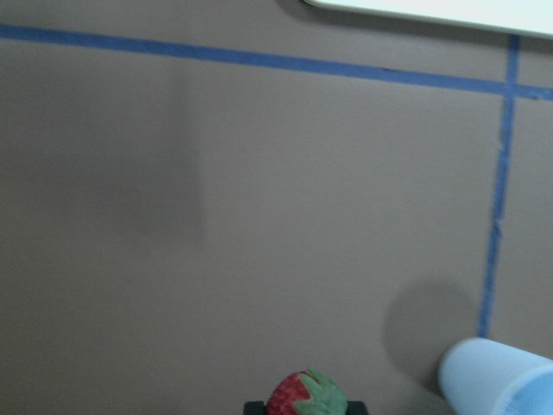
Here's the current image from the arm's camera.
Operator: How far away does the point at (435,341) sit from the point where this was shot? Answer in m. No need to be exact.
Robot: About 0.31 metres
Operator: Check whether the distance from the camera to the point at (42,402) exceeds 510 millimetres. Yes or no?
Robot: No
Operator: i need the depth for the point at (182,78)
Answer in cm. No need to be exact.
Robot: About 29 centimetres
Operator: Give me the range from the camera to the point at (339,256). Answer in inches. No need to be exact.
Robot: About 12 inches
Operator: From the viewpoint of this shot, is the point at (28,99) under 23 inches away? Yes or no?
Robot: Yes
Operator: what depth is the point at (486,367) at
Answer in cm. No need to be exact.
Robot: About 26 centimetres
